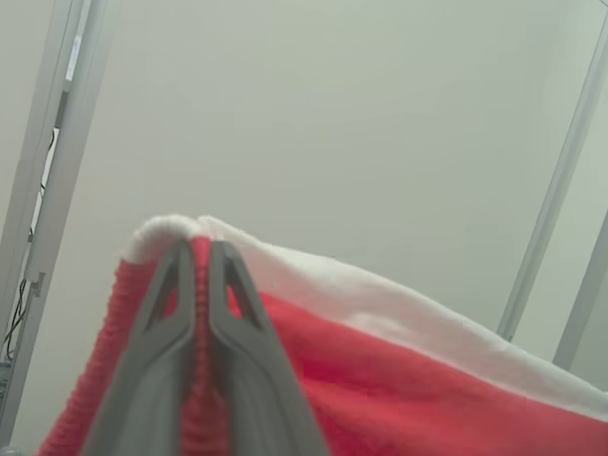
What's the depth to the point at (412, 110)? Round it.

around 87 centimetres

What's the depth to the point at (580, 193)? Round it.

around 114 centimetres

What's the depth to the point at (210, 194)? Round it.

around 69 centimetres

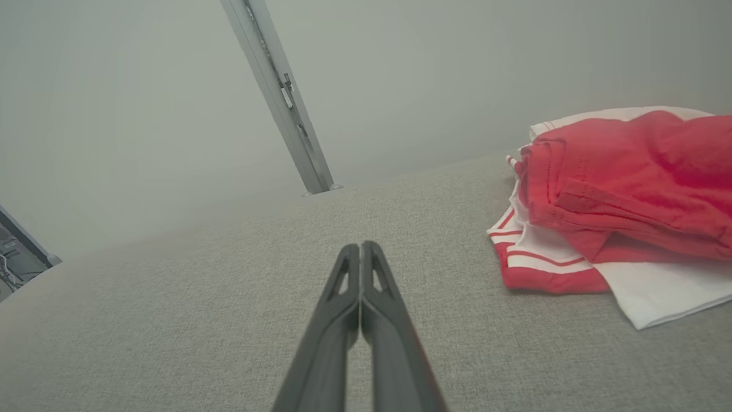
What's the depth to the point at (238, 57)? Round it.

around 59 centimetres

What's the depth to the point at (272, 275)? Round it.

around 30 centimetres

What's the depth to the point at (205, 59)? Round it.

around 59 centimetres

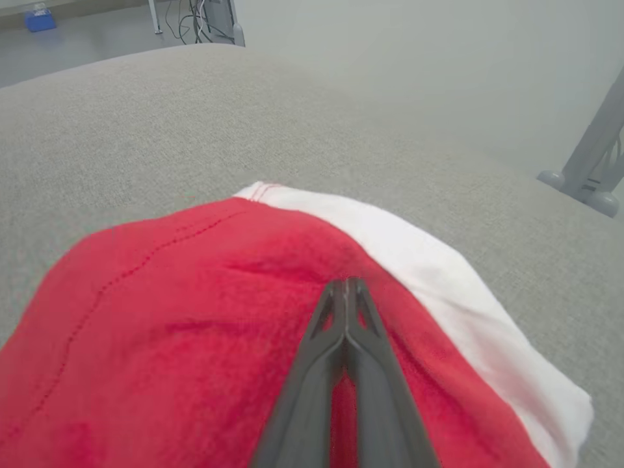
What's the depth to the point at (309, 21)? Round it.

around 70 centimetres

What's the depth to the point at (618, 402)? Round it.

around 12 centimetres

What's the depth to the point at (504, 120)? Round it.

around 46 centimetres

